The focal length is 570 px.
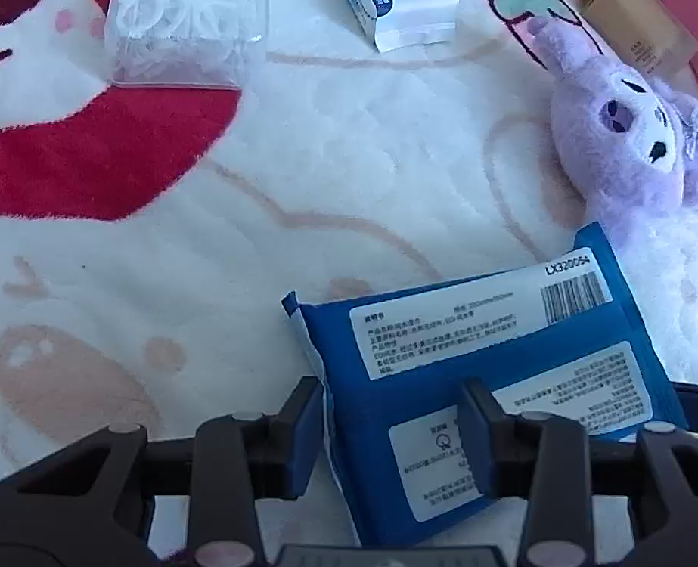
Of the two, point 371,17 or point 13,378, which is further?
point 371,17

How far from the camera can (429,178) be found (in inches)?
8.08

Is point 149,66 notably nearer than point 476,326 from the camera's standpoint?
No

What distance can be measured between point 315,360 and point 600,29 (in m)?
0.248

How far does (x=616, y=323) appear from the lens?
167mm

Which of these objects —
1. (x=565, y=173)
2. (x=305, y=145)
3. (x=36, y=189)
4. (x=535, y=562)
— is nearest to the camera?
(x=535, y=562)

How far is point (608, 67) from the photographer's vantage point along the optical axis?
0.681 feet

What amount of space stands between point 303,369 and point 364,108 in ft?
0.338

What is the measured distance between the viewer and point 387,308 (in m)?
0.154

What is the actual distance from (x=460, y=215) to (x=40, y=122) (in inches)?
6.15

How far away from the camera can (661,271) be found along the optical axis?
0.718ft

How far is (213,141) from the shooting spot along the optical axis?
0.188 meters

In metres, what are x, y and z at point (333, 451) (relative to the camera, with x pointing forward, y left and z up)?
(0.145, 0.005, -0.044)

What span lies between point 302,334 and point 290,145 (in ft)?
0.226

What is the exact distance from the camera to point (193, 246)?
0.173 metres

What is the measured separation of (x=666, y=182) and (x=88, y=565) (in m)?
0.230

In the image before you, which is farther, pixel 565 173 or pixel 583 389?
pixel 565 173

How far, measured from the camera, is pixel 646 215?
0.203 metres

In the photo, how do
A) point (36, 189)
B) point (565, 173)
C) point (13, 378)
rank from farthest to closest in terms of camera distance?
point (565, 173)
point (36, 189)
point (13, 378)

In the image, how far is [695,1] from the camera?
0.272 metres

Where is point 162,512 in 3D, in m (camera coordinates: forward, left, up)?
(0.137, 0.050, -0.061)

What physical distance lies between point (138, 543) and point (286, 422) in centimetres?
5.1

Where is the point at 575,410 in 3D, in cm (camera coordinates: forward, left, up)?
(15.6, -6.7, -3.9)
